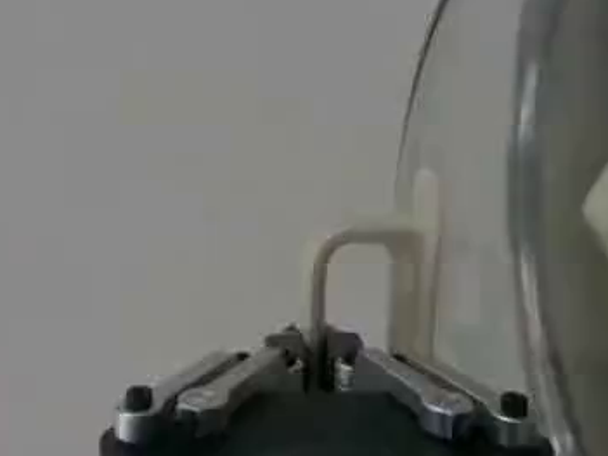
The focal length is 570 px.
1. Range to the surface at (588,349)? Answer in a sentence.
From where the picture was taken, the surface at (588,349) is about 0.299 m away.
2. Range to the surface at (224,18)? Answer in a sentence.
From where the picture was taken, the surface at (224,18) is about 0.463 m away.
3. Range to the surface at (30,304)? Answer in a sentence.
From where the picture was taken, the surface at (30,304) is about 0.489 m away.
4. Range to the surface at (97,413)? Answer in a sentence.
From where the picture was taken, the surface at (97,413) is about 0.502 m away.
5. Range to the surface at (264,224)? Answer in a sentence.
From where the picture was taken, the surface at (264,224) is about 0.483 m away.
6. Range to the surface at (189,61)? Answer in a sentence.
From where the picture was taken, the surface at (189,61) is about 0.466 m away.
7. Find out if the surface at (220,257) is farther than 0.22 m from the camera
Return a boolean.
True
